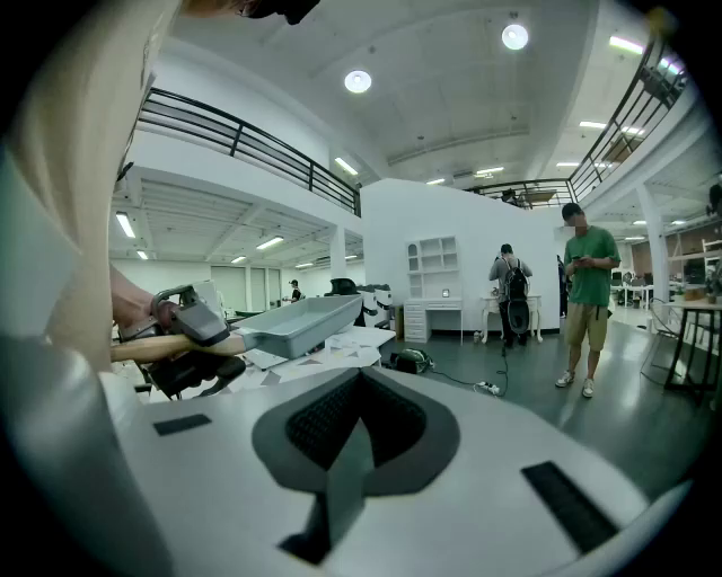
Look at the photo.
(1) How much distance separates the camera from the spot at (457, 185)? Roughly is fine. Tell me briefly.
Solution: Approximately 19 feet.
(2) What's the depth to the spot at (474, 285)? Roughly is fine. Tell me briefly.
Solution: Roughly 9 feet from the viewpoint.
(3) Work out how far the spot at (459, 248) is from the spot at (263, 263). Roughly is fine. Tell me briefly.
Solution: Roughly 20 feet in a straight line.
(4) For the log: distance between the spot at (456, 218) and the spot at (315, 138)? Roughly is fine. Tell me briefly.
Solution: Close to 12 feet.
